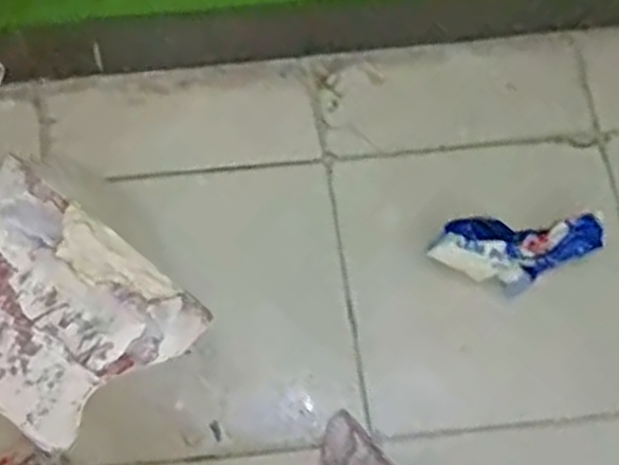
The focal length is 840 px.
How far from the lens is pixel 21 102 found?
0.89m

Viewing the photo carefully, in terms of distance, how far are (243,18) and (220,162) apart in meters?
0.15

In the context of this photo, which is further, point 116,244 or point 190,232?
point 190,232

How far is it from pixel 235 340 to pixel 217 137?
21.9cm

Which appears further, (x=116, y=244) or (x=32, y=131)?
(x=32, y=131)

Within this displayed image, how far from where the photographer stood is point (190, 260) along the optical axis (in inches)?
33.25

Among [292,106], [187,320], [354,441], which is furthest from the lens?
[292,106]

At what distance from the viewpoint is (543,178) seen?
0.94 metres

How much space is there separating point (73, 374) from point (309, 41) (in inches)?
21.14

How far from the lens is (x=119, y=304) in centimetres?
52.6

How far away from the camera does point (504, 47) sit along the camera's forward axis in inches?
39.46

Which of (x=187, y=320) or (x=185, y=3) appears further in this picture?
(x=185, y=3)

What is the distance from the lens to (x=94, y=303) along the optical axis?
52.3 cm

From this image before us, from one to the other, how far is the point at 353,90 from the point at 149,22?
235 millimetres

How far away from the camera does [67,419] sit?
0.50 metres

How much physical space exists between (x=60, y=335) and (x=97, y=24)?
43.3 cm

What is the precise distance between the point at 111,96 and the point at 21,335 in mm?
445

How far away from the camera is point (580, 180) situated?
0.95 meters

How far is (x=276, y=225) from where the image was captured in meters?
0.87

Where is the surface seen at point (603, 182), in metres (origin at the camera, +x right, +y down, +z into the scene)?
(0.308, -0.050, 0.957)

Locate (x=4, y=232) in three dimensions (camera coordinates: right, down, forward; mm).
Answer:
(-194, -1, 520)

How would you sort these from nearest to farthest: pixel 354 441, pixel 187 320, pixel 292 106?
pixel 187 320 < pixel 354 441 < pixel 292 106

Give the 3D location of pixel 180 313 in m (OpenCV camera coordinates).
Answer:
(-0.083, 0.052, 0.535)
